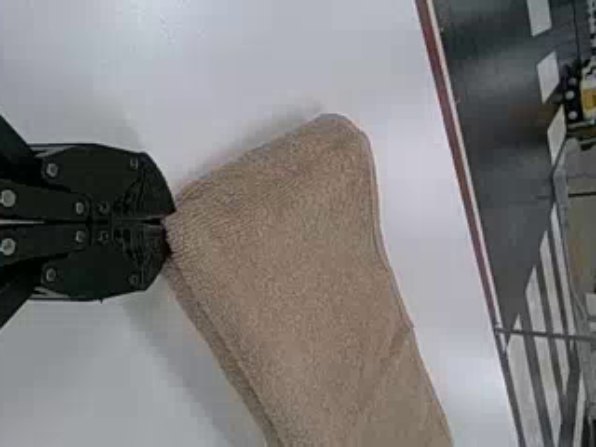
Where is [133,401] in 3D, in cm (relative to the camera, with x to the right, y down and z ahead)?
(-7.9, 8.5, 19.5)

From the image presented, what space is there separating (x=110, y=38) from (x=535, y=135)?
232.53 inches

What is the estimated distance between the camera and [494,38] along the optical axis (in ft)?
12.88

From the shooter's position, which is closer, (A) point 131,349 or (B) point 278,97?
(A) point 131,349

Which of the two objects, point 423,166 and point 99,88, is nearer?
point 99,88

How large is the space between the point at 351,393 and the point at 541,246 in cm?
537.2

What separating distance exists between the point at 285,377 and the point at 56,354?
0.12m

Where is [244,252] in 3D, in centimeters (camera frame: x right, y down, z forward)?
(-2.9, 1.6, 22.5)

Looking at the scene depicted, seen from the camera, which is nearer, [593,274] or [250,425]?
[250,425]

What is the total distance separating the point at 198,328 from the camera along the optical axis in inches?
8.79

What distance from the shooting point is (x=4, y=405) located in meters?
0.16

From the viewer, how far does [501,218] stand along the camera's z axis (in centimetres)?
359.3

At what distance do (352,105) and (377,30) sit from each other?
0.328 ft

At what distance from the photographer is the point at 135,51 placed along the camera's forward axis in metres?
0.21

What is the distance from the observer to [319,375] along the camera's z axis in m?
0.27

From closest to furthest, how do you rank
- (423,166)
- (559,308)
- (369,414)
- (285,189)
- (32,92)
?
(32,92) < (285,189) < (369,414) < (423,166) < (559,308)

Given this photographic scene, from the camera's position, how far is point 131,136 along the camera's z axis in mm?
203

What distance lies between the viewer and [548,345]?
4.67 meters

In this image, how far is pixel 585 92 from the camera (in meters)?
7.03

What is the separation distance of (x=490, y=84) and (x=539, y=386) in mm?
3180

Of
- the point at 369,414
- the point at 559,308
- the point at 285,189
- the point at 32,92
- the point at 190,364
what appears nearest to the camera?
the point at 32,92

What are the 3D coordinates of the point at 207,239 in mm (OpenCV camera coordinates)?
(-46, 8, 208)

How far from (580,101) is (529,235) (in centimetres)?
444.7
